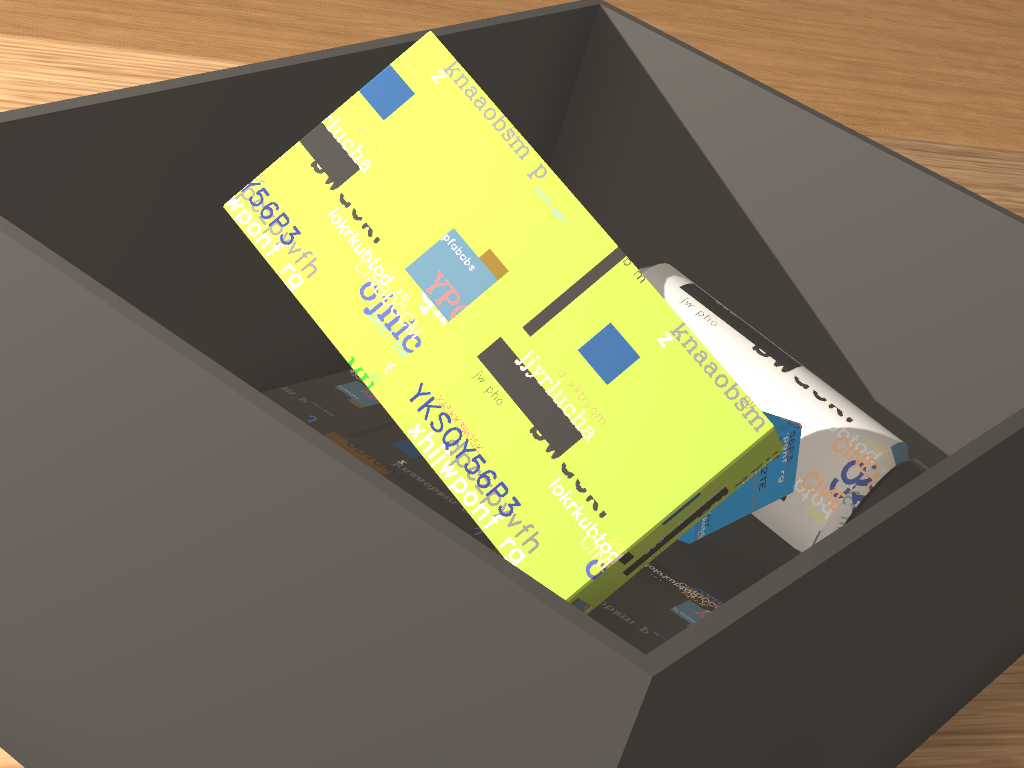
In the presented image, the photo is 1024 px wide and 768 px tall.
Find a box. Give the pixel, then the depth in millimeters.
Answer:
(503, 328), 676 millimeters

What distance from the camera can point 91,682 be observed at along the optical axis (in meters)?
0.631

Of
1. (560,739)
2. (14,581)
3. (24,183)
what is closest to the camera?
(560,739)

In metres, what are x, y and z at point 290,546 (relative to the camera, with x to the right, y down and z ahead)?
(-0.060, 0.044, 0.565)

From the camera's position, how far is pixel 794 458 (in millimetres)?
772

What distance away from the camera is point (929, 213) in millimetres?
862

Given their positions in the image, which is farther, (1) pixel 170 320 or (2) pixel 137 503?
(1) pixel 170 320

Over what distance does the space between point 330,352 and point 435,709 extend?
36.7 cm

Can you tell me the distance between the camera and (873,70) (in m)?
3.794

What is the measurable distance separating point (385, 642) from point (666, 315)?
6.59 inches

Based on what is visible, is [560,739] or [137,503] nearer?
[560,739]

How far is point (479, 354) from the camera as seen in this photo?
26.62 inches

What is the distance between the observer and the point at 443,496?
74.3 centimetres

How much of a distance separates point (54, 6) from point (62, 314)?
8.265 ft

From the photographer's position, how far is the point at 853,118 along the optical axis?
353.7 cm

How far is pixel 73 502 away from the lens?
615 mm

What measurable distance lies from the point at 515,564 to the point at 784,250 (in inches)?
11.70

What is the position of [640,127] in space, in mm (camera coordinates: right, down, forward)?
(58, -115, 935)
